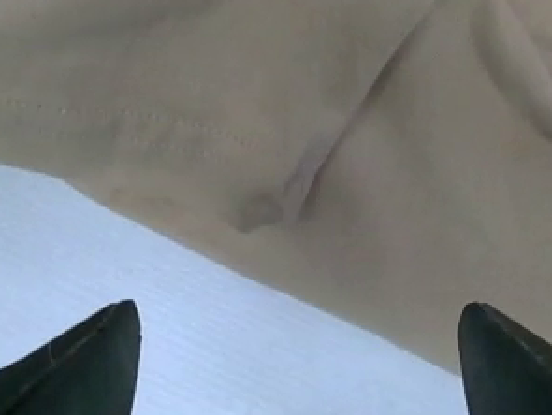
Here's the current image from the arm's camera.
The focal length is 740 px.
[request] Range to the surface at (478, 199) in inches? Just the number.
[reply] 8.2
[request] Range to the surface at (135, 200) in inches? Just the number.
[reply] 8.5
[request] Range to the surface at (401, 227) in inches? Just the number.
[reply] 8.4
[request] Range to the surface at (81, 144) in inches? Just the number.
[reply] 8.2
[request] Range to the surface at (188, 148) in inches? Just the number.
[reply] 8.1
[request] Range to the surface at (461, 298) in inches? Just the number.
[reply] 8.8
